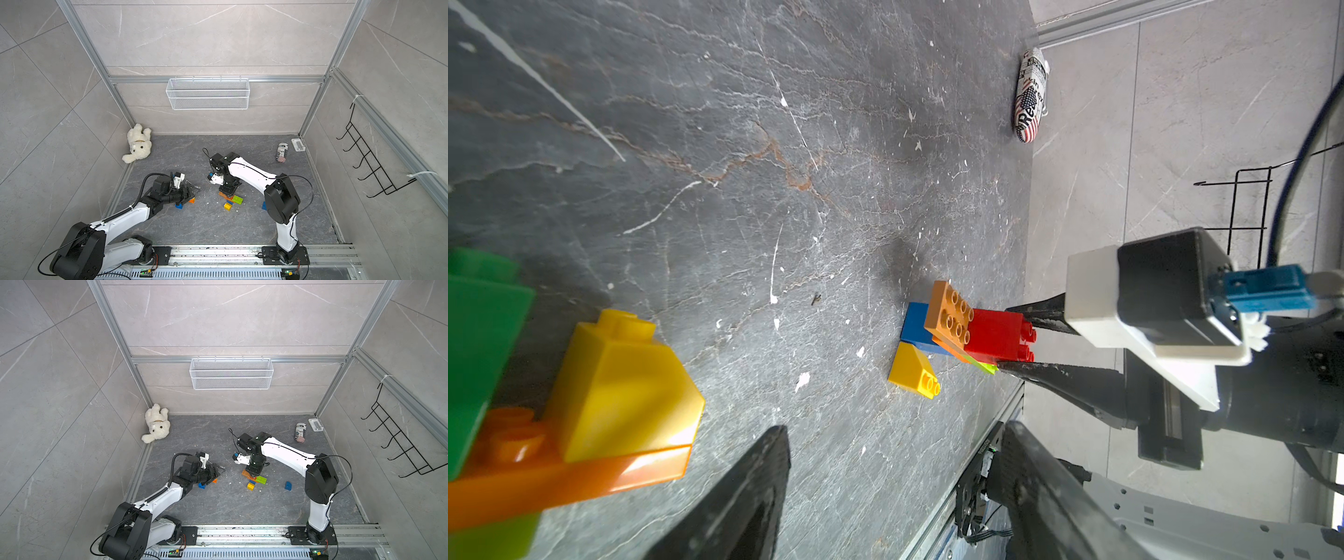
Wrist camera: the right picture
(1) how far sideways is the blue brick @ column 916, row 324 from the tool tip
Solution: Right: 1.9 centimeters
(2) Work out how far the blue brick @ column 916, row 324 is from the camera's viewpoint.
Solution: About 26.2 centimeters
